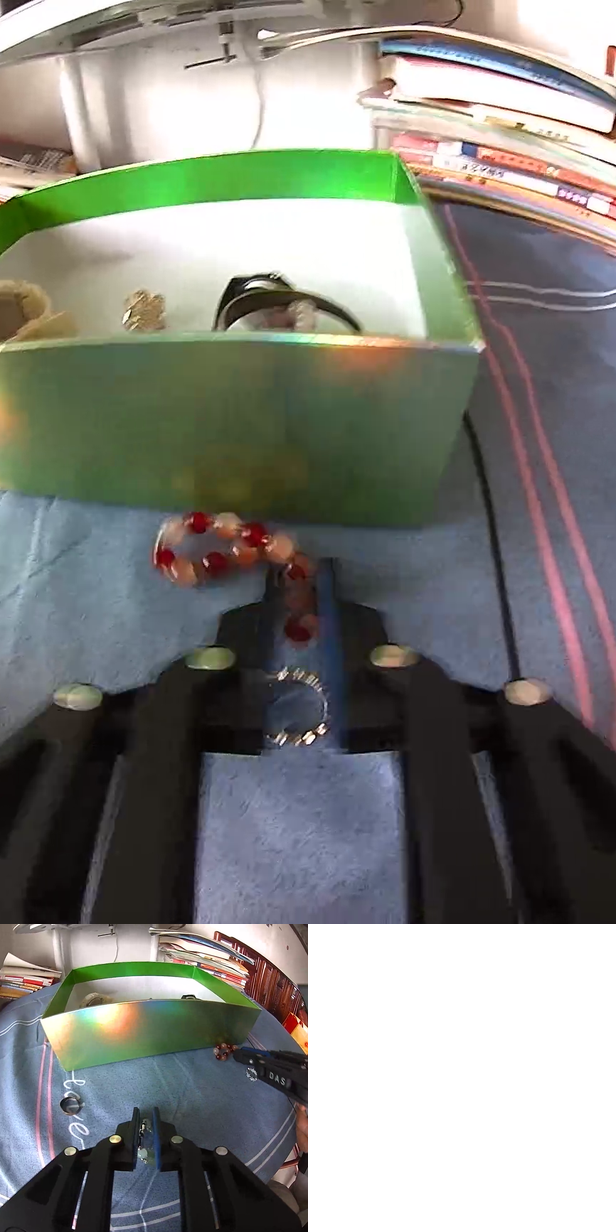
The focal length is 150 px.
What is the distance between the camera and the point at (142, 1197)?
3.4 inches
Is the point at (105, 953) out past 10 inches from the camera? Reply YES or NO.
YES
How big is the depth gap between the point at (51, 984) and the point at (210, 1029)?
5.3 inches
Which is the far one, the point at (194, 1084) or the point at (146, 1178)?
the point at (194, 1084)
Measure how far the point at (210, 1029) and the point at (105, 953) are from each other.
21.0 inches
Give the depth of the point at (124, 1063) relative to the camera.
6.4 inches
